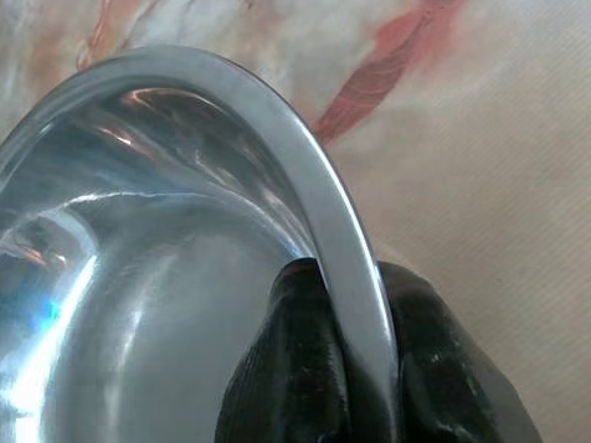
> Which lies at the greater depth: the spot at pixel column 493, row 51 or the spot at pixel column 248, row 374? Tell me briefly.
The spot at pixel column 493, row 51 lies farther out.
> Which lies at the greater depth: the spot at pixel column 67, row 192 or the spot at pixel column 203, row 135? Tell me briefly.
The spot at pixel column 67, row 192 lies farther out.
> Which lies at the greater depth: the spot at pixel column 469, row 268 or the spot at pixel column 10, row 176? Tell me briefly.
The spot at pixel column 10, row 176 lies farther out.
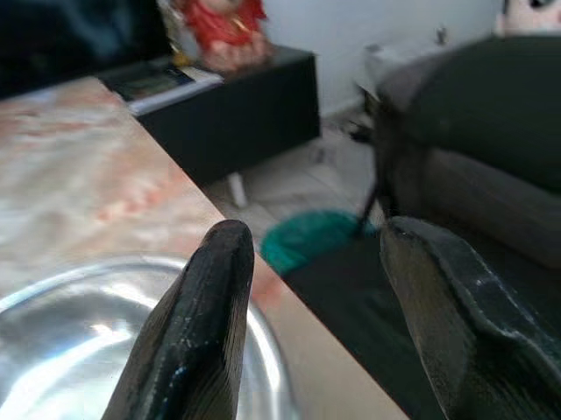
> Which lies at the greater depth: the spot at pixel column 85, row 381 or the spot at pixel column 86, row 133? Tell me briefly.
The spot at pixel column 86, row 133 lies farther out.
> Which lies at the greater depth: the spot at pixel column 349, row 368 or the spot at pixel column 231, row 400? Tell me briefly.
The spot at pixel column 349, row 368 lies farther out.
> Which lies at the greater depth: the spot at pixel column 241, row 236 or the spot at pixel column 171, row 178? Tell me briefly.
The spot at pixel column 171, row 178 lies farther out.
